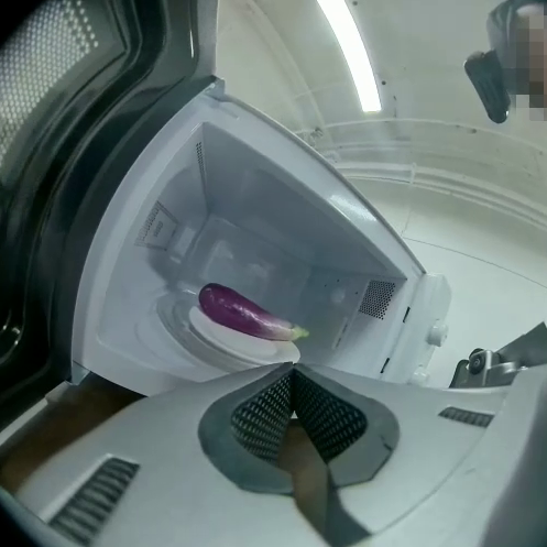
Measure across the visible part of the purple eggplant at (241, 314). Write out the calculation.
Real size ≈ 14.1 cm
Endpoints: (199, 293), (294, 341)
Size in the image = sqrt((294 - 199)^2 + (341 - 293)^2) = 106 px
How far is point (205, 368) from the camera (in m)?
0.121
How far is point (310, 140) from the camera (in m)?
2.111
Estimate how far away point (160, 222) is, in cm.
16.8
